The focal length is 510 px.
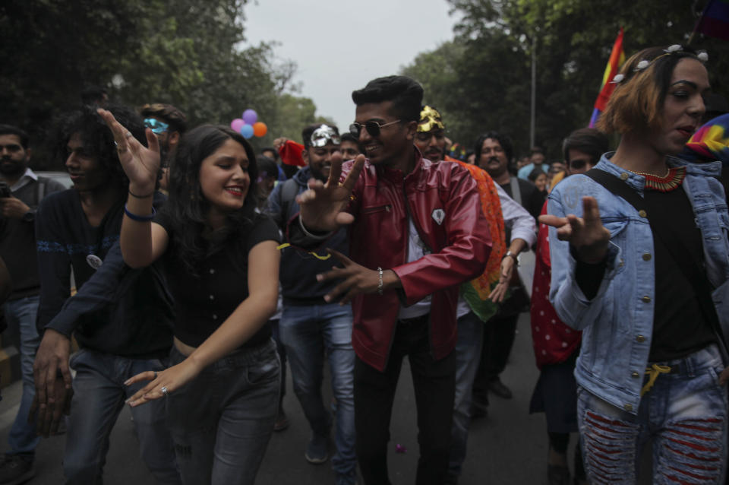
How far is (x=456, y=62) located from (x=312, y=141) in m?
27.7

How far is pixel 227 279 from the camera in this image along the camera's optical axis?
2.23 metres

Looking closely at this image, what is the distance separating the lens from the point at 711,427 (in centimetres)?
185

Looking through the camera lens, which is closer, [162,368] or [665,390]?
[665,390]

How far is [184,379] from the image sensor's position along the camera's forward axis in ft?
5.85

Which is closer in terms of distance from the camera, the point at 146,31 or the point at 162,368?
the point at 162,368

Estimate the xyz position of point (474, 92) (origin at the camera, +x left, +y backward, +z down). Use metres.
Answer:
(-6.25, -28.89, -8.54)

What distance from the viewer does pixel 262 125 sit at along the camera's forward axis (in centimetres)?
1093

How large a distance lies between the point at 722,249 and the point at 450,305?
115cm

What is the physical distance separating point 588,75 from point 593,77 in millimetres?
398

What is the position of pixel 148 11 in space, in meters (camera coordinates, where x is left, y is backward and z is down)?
(5.97, -14.02, -6.37)

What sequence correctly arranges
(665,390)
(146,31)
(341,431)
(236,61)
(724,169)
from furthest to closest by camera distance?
(236,61) → (146,31) → (341,431) → (724,169) → (665,390)

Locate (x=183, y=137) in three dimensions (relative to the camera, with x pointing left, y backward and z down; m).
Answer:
(0.82, -2.30, -0.47)

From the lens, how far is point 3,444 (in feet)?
12.7

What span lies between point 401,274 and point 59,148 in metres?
1.92

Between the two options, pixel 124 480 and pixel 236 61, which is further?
pixel 236 61

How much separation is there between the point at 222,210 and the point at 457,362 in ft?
5.95

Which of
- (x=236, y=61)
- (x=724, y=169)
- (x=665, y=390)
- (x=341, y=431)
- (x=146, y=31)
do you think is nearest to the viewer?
(x=665, y=390)

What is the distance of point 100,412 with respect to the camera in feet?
7.69

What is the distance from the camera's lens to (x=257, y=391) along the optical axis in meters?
2.28

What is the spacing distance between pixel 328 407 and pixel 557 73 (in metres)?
26.2

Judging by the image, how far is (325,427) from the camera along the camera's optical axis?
363 centimetres

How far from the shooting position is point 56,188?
13.9 ft
